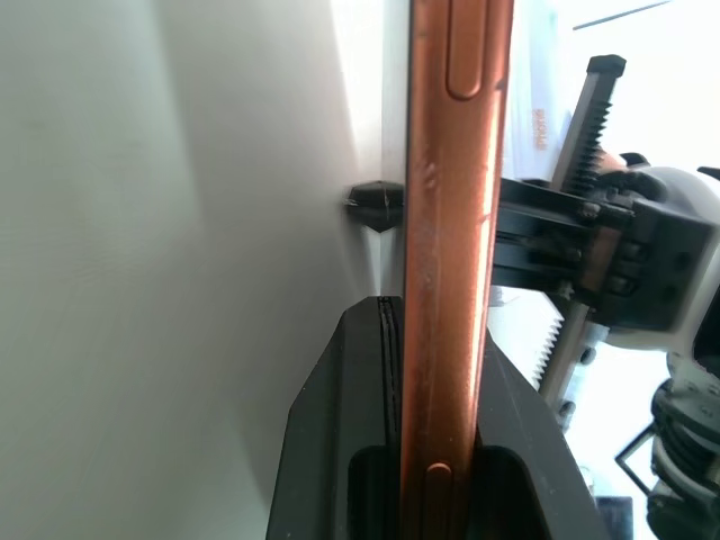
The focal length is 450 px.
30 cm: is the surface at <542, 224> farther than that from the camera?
no
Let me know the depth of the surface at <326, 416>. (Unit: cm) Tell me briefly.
Estimated at 6.3 cm.
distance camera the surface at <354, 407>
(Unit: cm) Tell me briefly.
6.2 cm from the camera.
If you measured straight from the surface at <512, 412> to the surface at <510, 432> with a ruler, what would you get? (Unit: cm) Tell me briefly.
Around 0.5 cm, point to point.
